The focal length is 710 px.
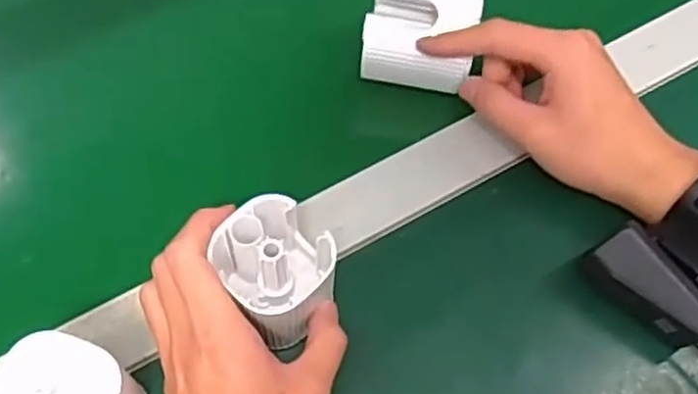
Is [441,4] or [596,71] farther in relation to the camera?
[441,4]

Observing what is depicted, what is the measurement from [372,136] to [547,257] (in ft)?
0.57

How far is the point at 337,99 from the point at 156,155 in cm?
14.0

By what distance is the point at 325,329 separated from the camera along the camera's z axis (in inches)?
13.22

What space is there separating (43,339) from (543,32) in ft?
0.96

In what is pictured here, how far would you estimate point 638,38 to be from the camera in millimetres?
493

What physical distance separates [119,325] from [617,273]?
0.27m

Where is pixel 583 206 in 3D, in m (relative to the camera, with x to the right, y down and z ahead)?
(0.133, 0.007, 0.412)

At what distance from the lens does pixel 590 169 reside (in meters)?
0.38

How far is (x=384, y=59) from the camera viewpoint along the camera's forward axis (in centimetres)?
43.1

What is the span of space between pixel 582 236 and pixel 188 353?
230 mm

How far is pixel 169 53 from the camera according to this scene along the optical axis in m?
0.52

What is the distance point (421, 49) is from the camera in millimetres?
418

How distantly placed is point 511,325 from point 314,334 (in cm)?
12.2

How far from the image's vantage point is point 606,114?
377 mm

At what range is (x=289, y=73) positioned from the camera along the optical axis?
0.54 meters

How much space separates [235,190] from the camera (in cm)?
54.3

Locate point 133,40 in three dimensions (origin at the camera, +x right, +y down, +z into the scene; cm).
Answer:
(-15.5, -10.9, 51.5)

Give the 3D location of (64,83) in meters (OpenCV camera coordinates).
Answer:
(-0.198, -0.077, 0.493)
